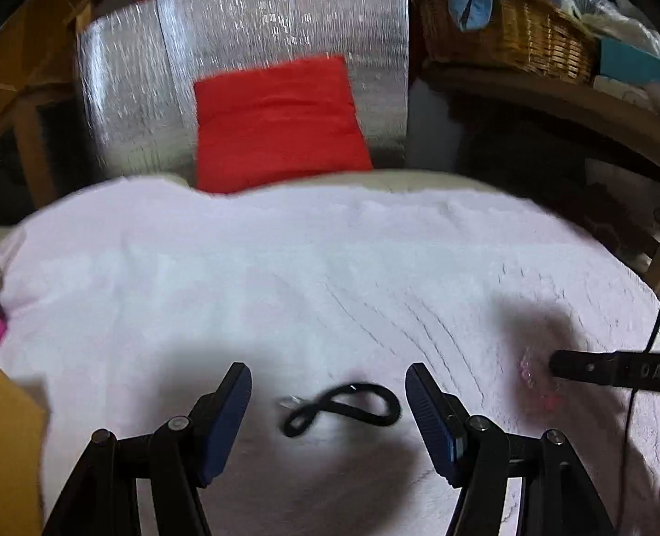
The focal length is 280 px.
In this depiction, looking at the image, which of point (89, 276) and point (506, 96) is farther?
point (506, 96)

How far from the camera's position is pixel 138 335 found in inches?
7.61

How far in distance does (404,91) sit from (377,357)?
2.727 feet

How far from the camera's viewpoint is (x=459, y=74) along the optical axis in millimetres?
526

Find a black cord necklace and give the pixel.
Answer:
(345, 409)

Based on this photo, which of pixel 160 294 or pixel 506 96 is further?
pixel 506 96

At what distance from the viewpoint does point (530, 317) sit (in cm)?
18.8

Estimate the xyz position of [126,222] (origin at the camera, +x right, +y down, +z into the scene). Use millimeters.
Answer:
(-289, -72, 326)

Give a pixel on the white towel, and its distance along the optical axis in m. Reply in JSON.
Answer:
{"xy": [281, 264], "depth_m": 0.259}

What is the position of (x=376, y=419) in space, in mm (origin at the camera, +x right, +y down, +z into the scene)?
(25, 80, 134)

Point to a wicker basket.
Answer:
[511,29]

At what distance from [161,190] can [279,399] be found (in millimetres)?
413

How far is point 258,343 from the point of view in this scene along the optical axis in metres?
0.18

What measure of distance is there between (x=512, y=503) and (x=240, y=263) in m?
0.29

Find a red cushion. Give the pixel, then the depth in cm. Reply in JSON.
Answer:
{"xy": [276, 121], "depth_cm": 57.5}

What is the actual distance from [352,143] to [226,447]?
2.118 feet

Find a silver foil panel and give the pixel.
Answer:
(244, 38)

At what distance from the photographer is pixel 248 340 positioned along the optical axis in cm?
18.6

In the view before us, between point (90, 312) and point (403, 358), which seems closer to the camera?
point (403, 358)

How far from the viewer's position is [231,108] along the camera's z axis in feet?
1.89

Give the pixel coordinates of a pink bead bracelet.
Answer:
(534, 384)

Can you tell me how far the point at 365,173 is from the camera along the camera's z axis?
1.845ft

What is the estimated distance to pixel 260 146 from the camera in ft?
1.84
